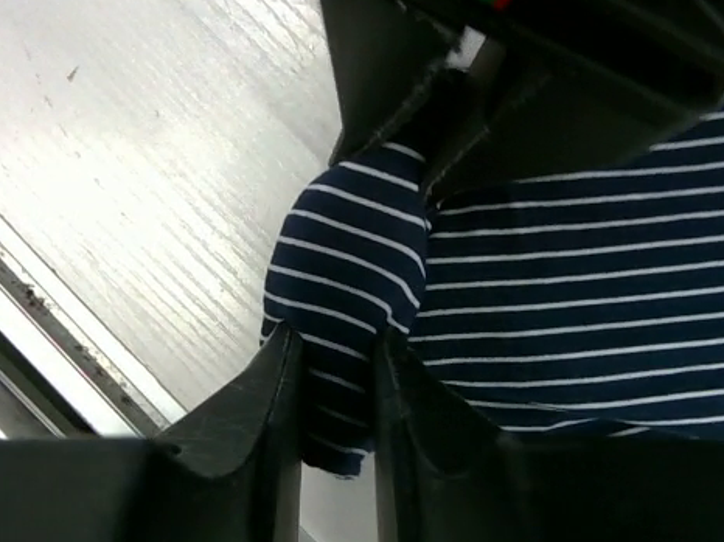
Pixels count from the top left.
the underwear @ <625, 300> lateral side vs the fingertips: Right.
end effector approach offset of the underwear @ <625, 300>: 1.2 cm.
